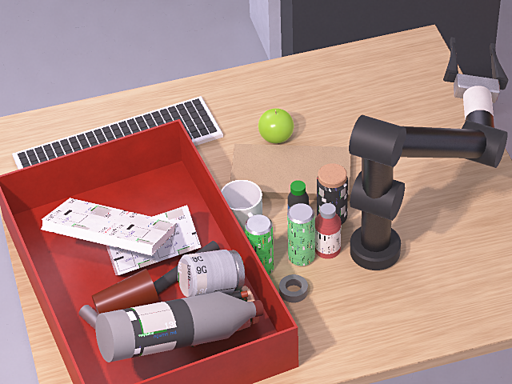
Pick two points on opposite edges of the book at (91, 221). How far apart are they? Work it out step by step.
Physical size ~ 23.2 cm
Edge pixels: (50, 212), (167, 239)
Size in pixels = sqrt((167 - 50)**2 + (239 - 212)**2) = 120 px
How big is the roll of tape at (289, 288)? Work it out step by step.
Physical size ~ 5.4 cm
Edge pixels: (279, 288), (307, 288)
Size in pixels = 307 - 279 = 28 px
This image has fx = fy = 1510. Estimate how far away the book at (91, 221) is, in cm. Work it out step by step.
Distance from the camera = focal length * physical size / size in pixels = 1510 * 23.2 / 120 = 291.9 cm
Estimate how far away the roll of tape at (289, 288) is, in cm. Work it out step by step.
Distance from the camera = focal length * physical size / size in pixels = 1510 * 5.4 / 28 = 291.2 cm
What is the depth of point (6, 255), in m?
4.29
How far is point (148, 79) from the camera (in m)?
4.78
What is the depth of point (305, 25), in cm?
413.7
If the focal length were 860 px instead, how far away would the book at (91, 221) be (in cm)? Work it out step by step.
Distance from the camera = focal length * physical size / size in pixels = 860 * 23.2 / 120 = 166.3 cm
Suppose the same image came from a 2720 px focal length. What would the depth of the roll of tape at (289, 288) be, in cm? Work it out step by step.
Distance from the camera = focal length * physical size / size in pixels = 2720 * 5.4 / 28 = 524.6 cm
